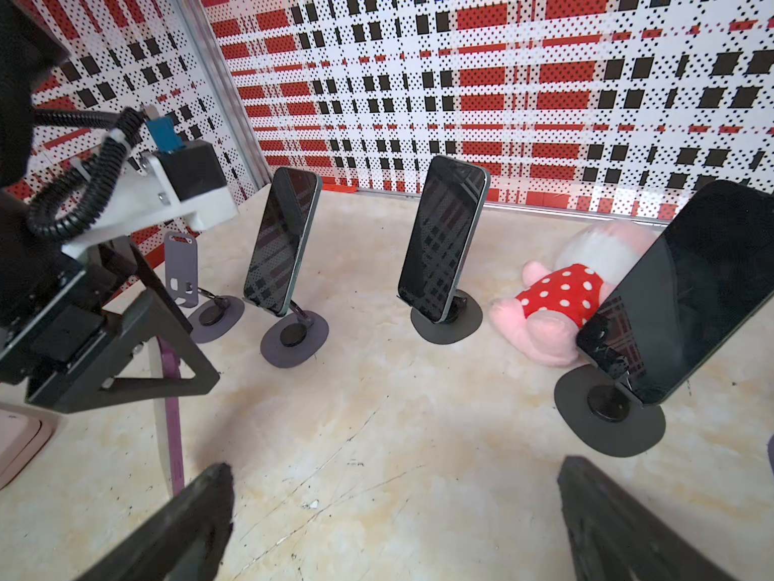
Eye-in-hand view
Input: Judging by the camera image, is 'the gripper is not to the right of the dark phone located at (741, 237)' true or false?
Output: True.
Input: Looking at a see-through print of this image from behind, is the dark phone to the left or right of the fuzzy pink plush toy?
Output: Left.
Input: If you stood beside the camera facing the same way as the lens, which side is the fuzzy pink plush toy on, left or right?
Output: Right.
